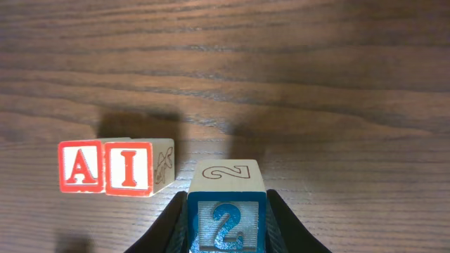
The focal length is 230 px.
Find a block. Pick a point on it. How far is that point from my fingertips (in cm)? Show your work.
Where the fingertips would meet: pixel (222, 209), depth ≈ 9.5 cm
Block: pixel (227, 197), depth ≈ 7.7 cm
Ahead = object depth - fingertip depth = 7.7 - 9.5 = -1.8 cm
Right of the fingertips ≈ 0.2 cm
Down from the fingertips ≈ -1.1 cm
Straight-line distance = sqrt(ahead^2 + right^2 + down^2) = sqrt((-1.8)^2 + 0.2^2 + (-1.1)^2) = 2.1 cm
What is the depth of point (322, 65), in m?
0.135
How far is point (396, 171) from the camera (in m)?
0.127
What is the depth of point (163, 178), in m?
0.135
